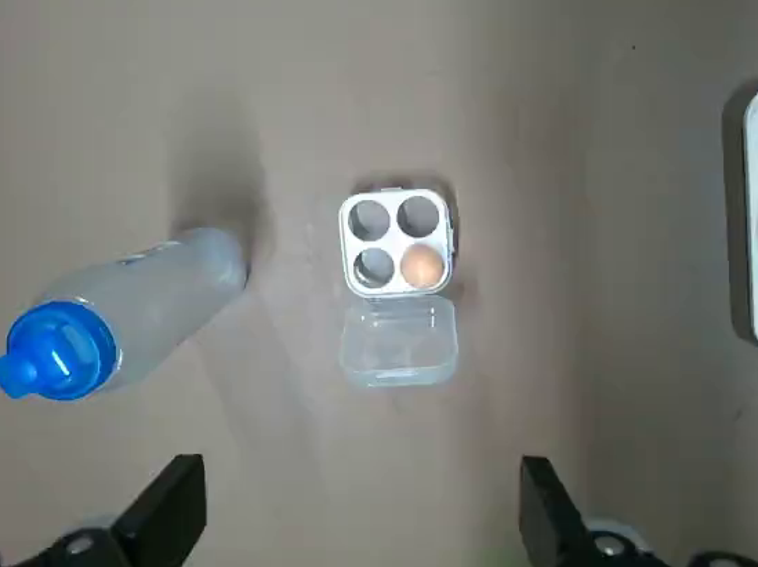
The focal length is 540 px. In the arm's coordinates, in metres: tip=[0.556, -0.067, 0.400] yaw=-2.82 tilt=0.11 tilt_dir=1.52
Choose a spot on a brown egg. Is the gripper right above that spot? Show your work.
Brown egg: at (421, 261)
Spot straight below the gripper: (408, 254)
Offset right in the image ≈ 0.013 m
Offset up in the image ≈ -0.005 m
Image right, in the arm's axes = (cos(yaw), sin(yaw)) = (cos(-2.82), sin(-2.82)) = (-0.949, -0.316)
Image up, in the arm's axes = (-sin(yaw), cos(yaw)) = (0.316, -0.949)
Move = offset right * image right + offset up * image up = 0.013 * (-0.949, -0.316) + (-0.005) * (0.316, -0.949) = (-0.014, 0.001) m
Target = tip + move = (0.556, -0.067) + (-0.014, 0.001) = (0.542, -0.066) m
Distance to move = sqrt((-0.014)^2 + 0.001^2) = 0.014 m
Lined up (within 0.02 m)? 0.014 < 0.02, so yes
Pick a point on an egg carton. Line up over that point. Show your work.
Egg carton: at (384, 221)
Spot straight below the gripper: (408, 254)
Offset right in the image ≈ -0.024 m
Offset up in the image ≈ 0.030 m
Image right, in the arm's axes = (cos(yaw), sin(yaw)) = (cos(-2.82), sin(-2.82)) = (-0.949, -0.316)
Image up, in the arm's axes = (-sin(yaw), cos(yaw)) = (0.316, -0.949)
Move = offset right * image right + offset up * image up = -0.024 * (-0.949, -0.316) + 0.030 * (0.316, -0.949) = (0.032, -0.021) m
Target = tip + move = (0.556, -0.067) + (0.032, -0.021) = (0.588, -0.088) m
Distance to move = sqrt(0.032^2 + (-0.021)^2) = 0.038 m
Already lined up (within 0.02 m)? 0.038 >= 0.02, so no
